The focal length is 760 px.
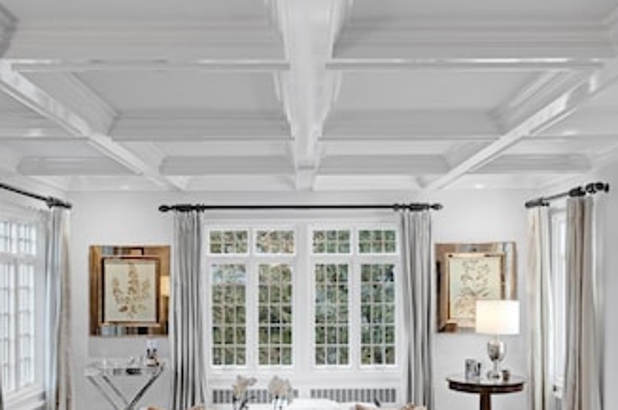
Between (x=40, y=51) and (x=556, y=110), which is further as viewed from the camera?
(x=556, y=110)

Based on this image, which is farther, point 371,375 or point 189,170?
point 371,375

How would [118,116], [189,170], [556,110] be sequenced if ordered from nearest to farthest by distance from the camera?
[556,110], [118,116], [189,170]

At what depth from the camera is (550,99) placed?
12.7ft

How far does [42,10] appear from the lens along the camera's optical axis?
9.54 feet

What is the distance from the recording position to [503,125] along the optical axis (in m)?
4.74

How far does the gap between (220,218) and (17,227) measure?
2.05 meters

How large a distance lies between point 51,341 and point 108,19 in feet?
16.1

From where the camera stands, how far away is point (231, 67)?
3.14m

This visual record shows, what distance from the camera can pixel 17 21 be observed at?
9.92 feet

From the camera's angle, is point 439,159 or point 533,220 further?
point 533,220

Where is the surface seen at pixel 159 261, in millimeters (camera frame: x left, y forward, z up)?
(1557, 7871, -594)

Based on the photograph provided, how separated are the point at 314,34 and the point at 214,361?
578 centimetres

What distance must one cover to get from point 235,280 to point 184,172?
2010mm

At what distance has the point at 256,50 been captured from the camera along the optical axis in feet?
10.0

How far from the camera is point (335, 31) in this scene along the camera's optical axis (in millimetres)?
2810

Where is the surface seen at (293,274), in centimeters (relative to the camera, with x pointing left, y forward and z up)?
(16, 806, -75)

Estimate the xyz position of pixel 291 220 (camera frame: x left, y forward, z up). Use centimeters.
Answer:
(18, 805, -17)

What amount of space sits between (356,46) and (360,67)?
4.3 inches

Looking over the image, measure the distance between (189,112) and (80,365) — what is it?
412cm

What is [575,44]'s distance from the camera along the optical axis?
3.08m

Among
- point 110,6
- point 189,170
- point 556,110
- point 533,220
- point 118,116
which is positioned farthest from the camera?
point 533,220

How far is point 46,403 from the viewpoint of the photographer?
278 inches
